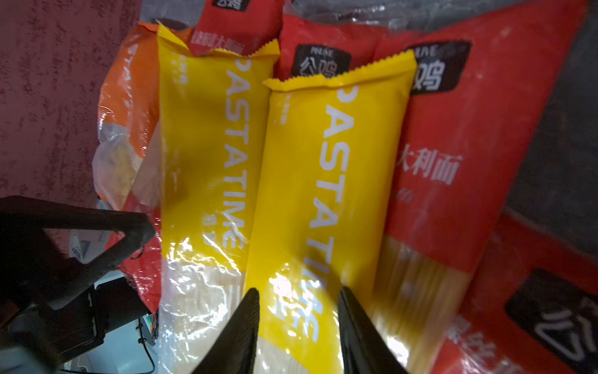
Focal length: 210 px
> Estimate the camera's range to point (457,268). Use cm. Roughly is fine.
9 centimetres.
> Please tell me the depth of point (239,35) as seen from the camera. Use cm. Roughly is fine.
Point (239,35) sits about 18 centimetres away.
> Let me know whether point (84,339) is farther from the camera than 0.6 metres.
no
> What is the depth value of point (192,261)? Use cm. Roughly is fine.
The depth is 16 centimetres.
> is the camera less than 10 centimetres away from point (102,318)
no
